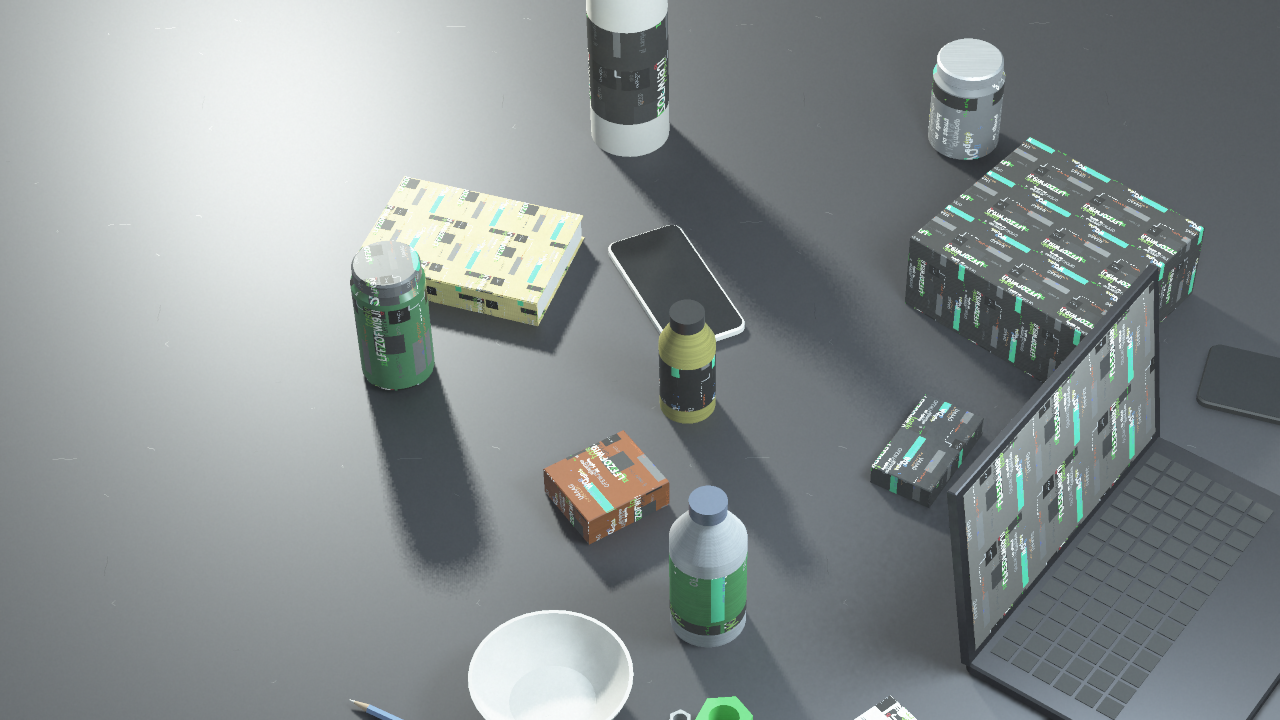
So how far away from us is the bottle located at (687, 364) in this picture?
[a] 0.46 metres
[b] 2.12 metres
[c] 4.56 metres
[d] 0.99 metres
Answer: b
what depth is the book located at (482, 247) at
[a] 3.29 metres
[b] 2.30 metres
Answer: b
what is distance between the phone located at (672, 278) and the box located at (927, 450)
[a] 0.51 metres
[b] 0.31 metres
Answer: b
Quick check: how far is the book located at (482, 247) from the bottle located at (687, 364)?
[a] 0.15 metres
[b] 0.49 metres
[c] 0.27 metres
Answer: c
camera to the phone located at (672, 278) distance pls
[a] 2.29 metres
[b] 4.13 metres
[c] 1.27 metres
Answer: a
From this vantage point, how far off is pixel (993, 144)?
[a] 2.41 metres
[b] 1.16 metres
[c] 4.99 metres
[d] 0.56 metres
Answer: a
